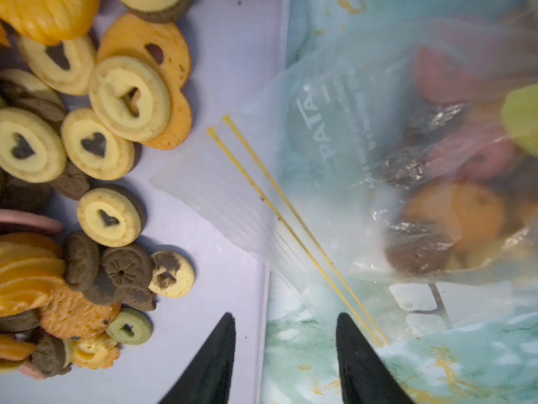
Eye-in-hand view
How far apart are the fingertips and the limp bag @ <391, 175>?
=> 0.087 meters.
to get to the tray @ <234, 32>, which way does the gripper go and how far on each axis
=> Left by 0.020 meters, up by 0.103 meters, forward by 0.050 meters.
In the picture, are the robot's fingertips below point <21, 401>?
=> No.
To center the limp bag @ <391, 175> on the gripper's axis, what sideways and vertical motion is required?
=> Right by 0.057 meters, up by 0.045 meters.
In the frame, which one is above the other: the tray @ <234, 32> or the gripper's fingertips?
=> The tray @ <234, 32>.
